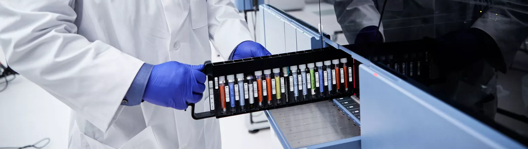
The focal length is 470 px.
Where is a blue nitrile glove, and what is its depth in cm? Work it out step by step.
Pixel: (175, 85)
Endpoints: (144, 91), (205, 79)
Apparent size = √((205 − 144)² + (91 − 79)²) = 62 px
Physical size ≈ 13.2 cm
Depth = focal length × physical size / apparent size = 470 × 13.2 / 62 = 100.1 cm
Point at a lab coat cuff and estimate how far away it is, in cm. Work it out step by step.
Pixel: (138, 86)
Endpoints: (128, 105), (149, 64)
Apparent size = √((149 − 128)² + (105 − 64)²) = 46 px
Physical size ≈ 10.0 cm
Depth = focal length × physical size / apparent size = 470 × 10.0 / 46 = 102.2 cm
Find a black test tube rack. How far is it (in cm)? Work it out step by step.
Pixel: (263, 65)
Endpoints: (190, 103), (350, 56)
Apparent size = √((350 − 190)² + (103 − 56)²) = 167 px
Physical size ≈ 37.6 cm
Depth = focal length × physical size / apparent size = 470 × 37.6 / 167 = 105.8 cm
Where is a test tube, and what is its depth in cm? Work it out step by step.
Pixel: (222, 92)
Endpoints: (221, 76), (224, 113)
Apparent size = √((224 − 221)² + (113 − 76)²) = 37 px
Physical size ≈ 8.3 cm
Depth = focal length × physical size / apparent size = 470 × 8.3 / 37 = 105.4 cm
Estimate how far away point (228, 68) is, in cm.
104.5
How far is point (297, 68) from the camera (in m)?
1.095
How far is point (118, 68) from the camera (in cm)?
98.7
